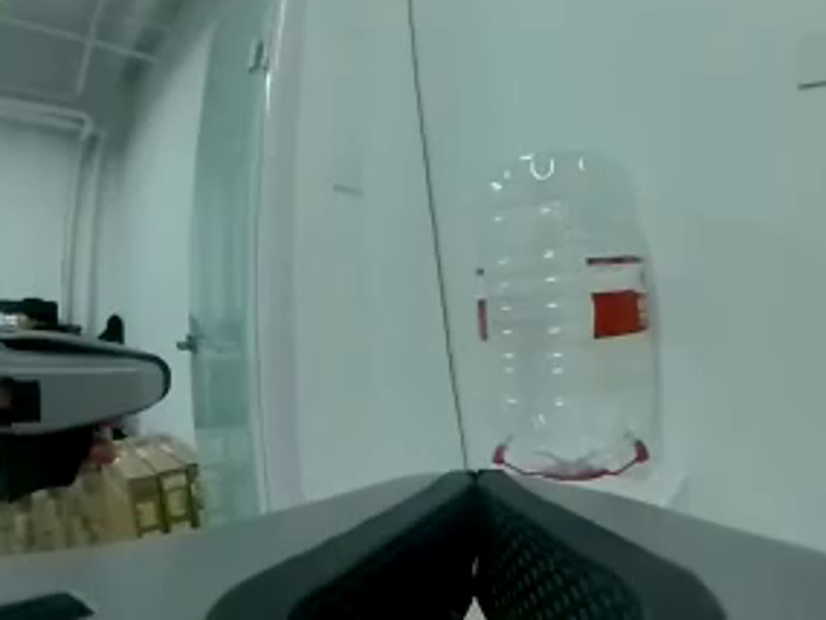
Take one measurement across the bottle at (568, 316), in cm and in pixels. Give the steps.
Real size ≈ 21.6 cm
Edge pixels: (486, 321), (651, 311)
Size in pixels = √((651 − 486)² + (321 − 311)²) = 165 px
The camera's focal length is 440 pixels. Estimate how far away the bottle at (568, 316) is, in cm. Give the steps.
Depth = focal length × real size ÷ size in pixels = 440 × 21.6 ÷ 165 = 57.6 cm
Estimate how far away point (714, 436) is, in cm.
60.5
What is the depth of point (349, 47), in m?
1.080
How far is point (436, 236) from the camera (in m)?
0.950
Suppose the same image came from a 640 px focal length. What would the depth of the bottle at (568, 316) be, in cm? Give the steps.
Depth = focal length × real size ÷ size in pixels = 640 × 21.6 ÷ 165 = 83.8 cm
